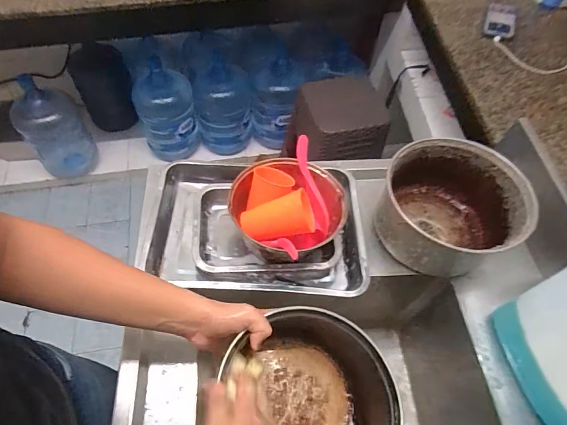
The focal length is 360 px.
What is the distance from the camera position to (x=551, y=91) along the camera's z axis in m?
0.941

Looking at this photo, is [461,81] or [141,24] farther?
[141,24]

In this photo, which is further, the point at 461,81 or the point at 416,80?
the point at 416,80

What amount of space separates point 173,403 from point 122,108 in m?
1.782

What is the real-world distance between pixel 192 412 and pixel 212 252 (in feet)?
0.889

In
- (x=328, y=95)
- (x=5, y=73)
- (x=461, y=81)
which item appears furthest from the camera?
(x=5, y=73)

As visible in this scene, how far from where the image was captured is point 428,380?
85.0cm

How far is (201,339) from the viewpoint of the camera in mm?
480

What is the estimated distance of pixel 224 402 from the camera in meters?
0.406

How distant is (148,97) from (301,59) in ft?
2.372

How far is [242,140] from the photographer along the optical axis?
1.897m

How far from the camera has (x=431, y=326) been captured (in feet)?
2.751

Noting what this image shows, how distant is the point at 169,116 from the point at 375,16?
969mm

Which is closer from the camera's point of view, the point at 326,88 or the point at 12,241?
the point at 12,241

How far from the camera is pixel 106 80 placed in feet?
6.030

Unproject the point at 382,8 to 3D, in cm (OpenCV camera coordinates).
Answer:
(36.6, -76.7, 145.8)

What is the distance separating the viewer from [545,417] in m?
0.540

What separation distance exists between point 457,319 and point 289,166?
0.494m

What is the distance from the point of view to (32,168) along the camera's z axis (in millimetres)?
1759

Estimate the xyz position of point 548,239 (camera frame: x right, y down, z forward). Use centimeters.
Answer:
(53.5, 5.7, 79.4)

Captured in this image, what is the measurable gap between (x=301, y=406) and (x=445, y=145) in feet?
1.693

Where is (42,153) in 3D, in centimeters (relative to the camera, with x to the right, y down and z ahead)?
(-111.2, -27.1, 159.2)

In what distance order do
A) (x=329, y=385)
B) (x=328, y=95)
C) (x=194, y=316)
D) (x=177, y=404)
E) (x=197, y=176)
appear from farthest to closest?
1. (x=328, y=95)
2. (x=197, y=176)
3. (x=329, y=385)
4. (x=177, y=404)
5. (x=194, y=316)
